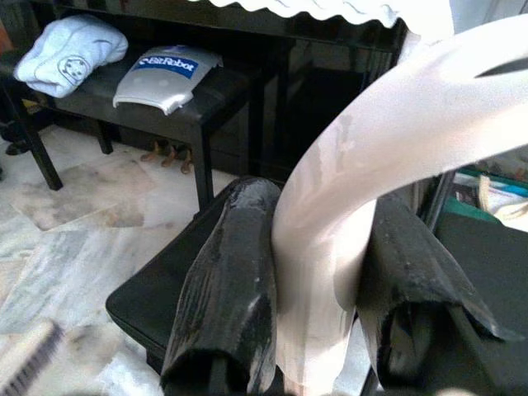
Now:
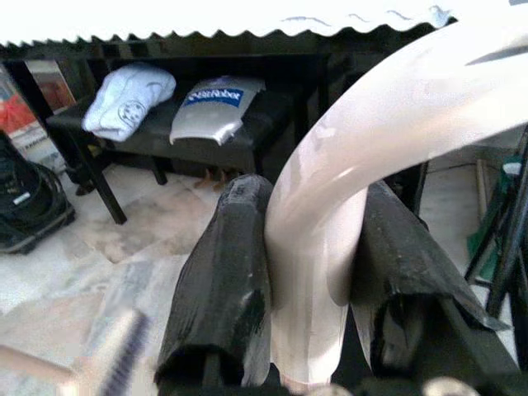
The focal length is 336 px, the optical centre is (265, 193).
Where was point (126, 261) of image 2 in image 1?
[57, 229]
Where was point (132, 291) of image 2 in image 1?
[59, 261]
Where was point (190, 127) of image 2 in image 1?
[136, 92]
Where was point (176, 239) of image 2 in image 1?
[116, 211]
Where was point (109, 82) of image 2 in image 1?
[51, 30]
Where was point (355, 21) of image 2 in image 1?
[313, 7]
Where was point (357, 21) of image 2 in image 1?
[315, 7]
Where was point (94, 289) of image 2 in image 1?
[16, 255]
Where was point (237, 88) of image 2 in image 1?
[191, 60]
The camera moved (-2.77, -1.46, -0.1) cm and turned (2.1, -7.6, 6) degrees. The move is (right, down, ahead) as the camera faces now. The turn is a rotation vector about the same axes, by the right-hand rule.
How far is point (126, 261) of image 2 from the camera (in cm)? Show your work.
Match in image 1: (57, 229)
Lens distortion: small
With the camera's turn undone = (57, 229) rotated by (-2.1, 7.6, -6) degrees = (118, 257)
Parallax in x = 118 − 126 = -8 px, too small to triangulate
Depth ≈ 110.3 cm
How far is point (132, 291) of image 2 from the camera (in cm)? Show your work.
Match in image 1: (59, 261)
Lens distortion: small
With the camera's turn undone = (59, 261) rotated by (-2.1, 7.6, -6) degrees = (123, 287)
Parallax in x = 123 − 132 = -9 px, too small to triangulate
Depth ≈ 100.2 cm
